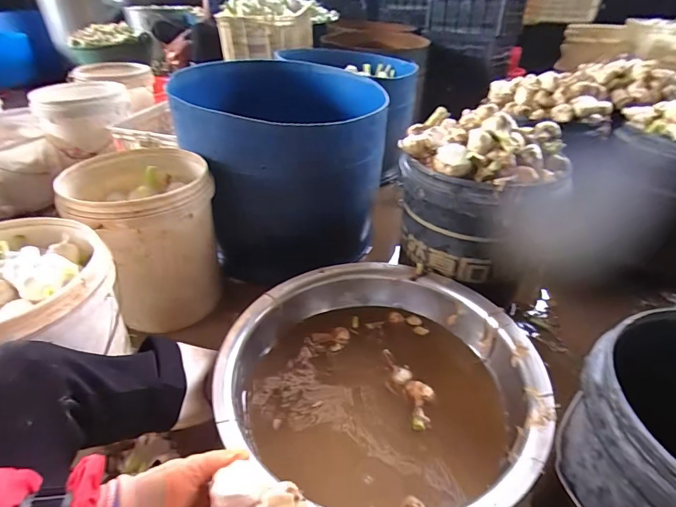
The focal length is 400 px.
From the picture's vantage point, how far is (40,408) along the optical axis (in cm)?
49.0

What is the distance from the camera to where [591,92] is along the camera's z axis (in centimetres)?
123.9

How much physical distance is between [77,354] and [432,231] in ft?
2.327

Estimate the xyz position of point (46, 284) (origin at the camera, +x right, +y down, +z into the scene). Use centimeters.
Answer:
(-45.8, 4.8, 63.3)

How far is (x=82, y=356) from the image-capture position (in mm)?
565

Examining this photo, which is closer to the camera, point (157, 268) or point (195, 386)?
point (195, 386)

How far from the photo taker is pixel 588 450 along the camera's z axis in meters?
0.505

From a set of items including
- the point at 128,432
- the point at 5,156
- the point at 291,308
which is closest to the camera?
the point at 128,432

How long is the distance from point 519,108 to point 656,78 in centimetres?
57.7

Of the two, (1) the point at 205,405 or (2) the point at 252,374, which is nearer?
(1) the point at 205,405

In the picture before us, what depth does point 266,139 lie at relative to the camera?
95.7 cm

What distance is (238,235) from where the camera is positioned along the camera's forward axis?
3.968 ft

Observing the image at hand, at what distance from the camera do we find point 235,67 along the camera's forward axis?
141.7 centimetres

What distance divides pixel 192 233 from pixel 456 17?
7.466 feet

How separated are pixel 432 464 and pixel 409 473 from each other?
43mm

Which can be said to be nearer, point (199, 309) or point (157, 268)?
point (157, 268)

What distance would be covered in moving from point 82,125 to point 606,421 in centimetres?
173.1

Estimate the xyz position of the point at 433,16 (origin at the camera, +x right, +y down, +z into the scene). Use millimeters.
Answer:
(586, -1454, 2471)

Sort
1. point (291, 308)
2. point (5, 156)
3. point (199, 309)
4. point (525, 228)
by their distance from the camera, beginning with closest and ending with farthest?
1. point (525, 228)
2. point (291, 308)
3. point (199, 309)
4. point (5, 156)

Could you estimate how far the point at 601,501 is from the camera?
0.485 meters

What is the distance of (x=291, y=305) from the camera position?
950 millimetres

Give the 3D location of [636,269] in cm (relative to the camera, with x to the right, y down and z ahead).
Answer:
(86.4, 4.6, 116.7)

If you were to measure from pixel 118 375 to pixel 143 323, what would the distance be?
476mm
